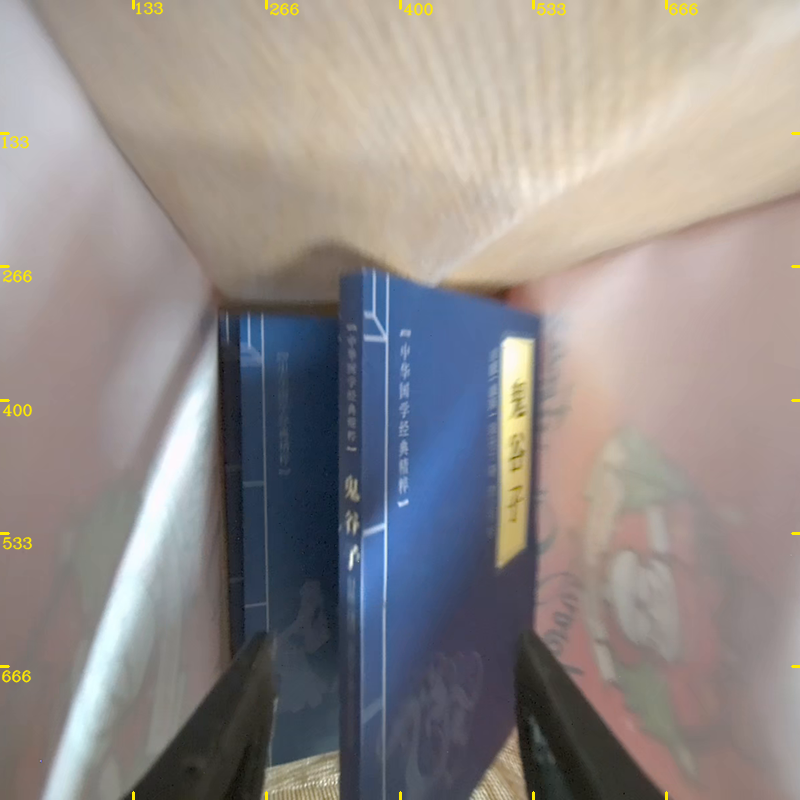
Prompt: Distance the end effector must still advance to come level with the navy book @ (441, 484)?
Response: 2.1 in

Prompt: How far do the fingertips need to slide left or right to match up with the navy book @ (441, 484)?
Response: right: 0.6 in

